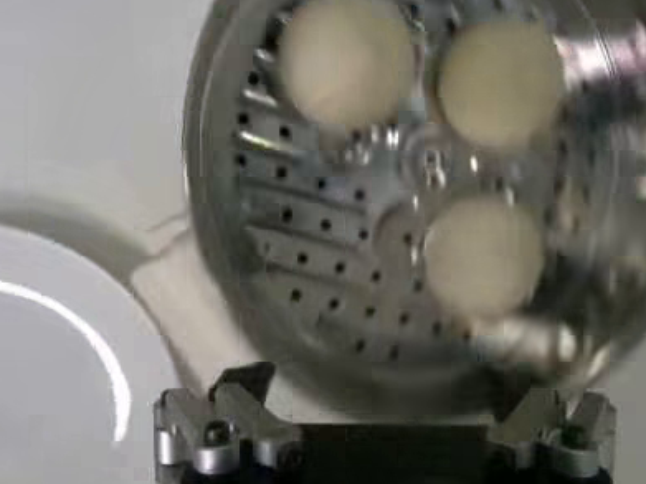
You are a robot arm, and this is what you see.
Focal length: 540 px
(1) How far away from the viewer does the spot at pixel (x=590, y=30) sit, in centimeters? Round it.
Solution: 33 cm
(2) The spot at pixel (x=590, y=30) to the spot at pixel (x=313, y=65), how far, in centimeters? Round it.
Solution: 19 cm
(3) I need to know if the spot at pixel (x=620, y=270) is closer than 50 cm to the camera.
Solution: yep
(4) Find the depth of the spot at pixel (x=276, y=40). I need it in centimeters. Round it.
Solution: 31 cm
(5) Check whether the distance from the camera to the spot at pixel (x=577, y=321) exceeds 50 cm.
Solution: nope
